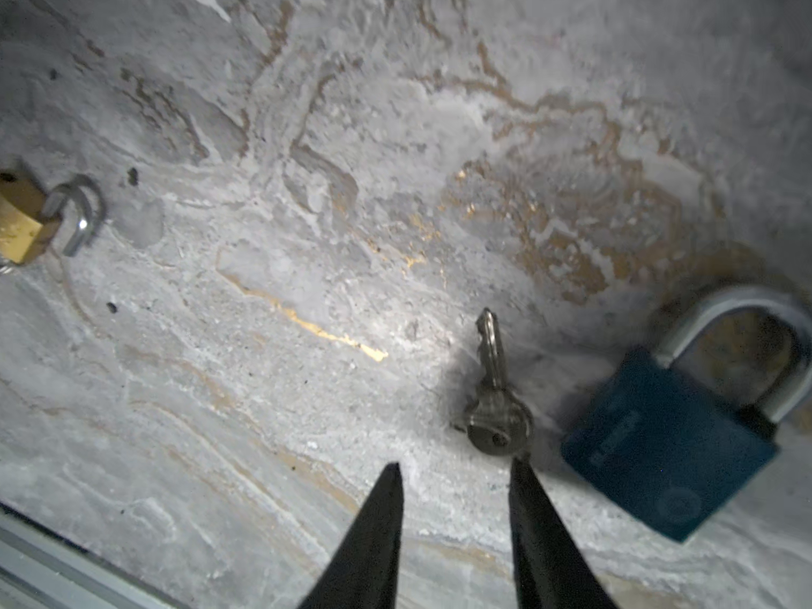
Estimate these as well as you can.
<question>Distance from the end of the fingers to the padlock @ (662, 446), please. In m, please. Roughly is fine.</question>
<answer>Around 0.05 meters, I'd say.</answer>
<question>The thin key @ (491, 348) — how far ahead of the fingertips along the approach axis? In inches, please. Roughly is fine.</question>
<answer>1 inch or so.</answer>
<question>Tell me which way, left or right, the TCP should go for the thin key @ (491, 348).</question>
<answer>Right, that's it.</answer>
